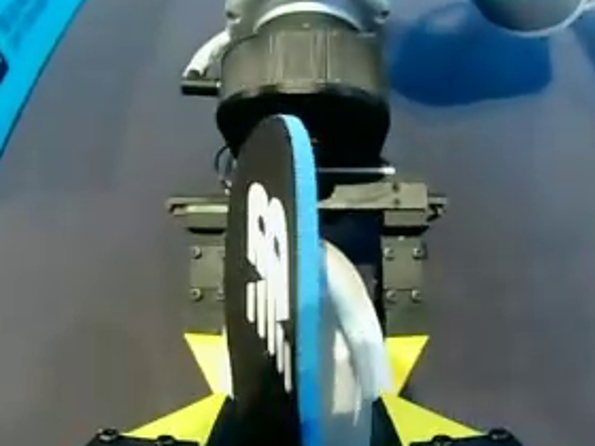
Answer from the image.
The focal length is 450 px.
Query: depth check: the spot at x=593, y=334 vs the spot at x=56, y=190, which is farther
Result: The spot at x=56, y=190.
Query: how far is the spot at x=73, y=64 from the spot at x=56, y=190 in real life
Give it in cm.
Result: 17.3 centimetres.
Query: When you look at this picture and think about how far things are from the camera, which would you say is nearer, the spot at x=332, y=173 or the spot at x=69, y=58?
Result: The spot at x=332, y=173.
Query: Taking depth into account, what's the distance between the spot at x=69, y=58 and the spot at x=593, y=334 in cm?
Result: 54.9 centimetres.
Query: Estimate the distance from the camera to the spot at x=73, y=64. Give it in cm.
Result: 42.3 centimetres.
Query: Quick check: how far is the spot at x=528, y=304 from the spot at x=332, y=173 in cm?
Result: 15.6 centimetres.
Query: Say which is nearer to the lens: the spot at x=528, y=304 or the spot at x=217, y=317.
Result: The spot at x=217, y=317.
